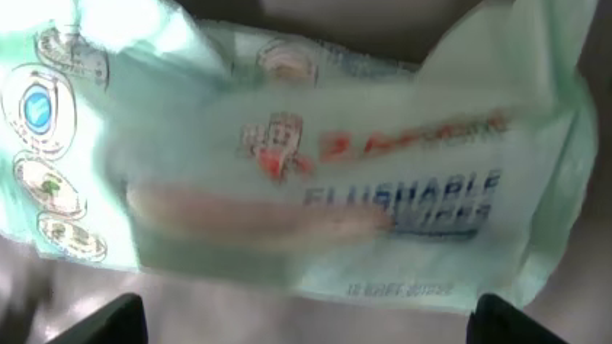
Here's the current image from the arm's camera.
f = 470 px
shift to point the gripper at the teal pack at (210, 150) (inches; count right and up as positive):
[-0.6, +1.4]
